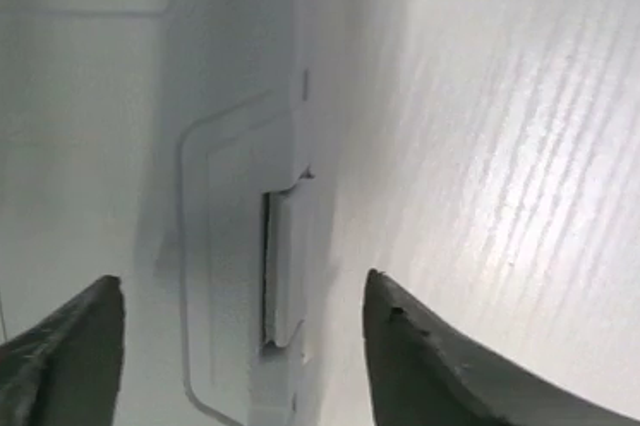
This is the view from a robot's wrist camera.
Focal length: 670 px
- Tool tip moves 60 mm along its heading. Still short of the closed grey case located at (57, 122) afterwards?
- no
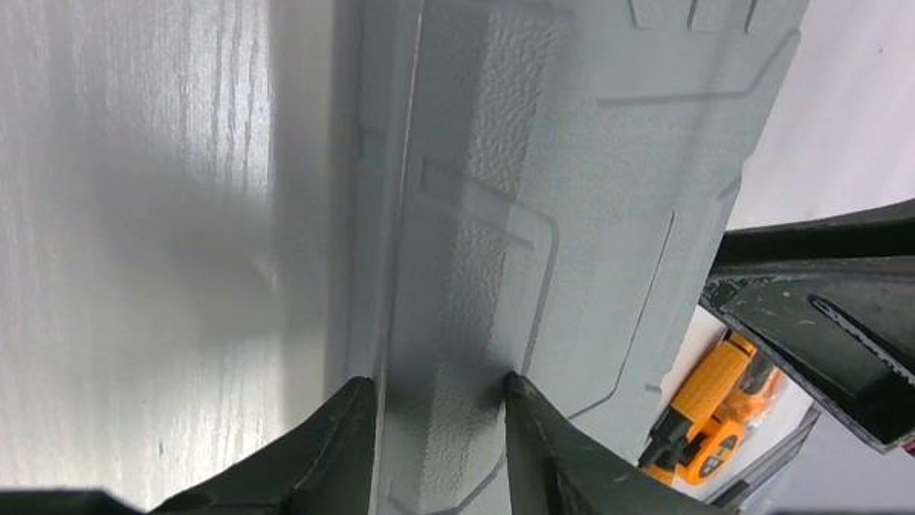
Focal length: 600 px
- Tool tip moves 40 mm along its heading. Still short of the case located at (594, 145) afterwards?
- no
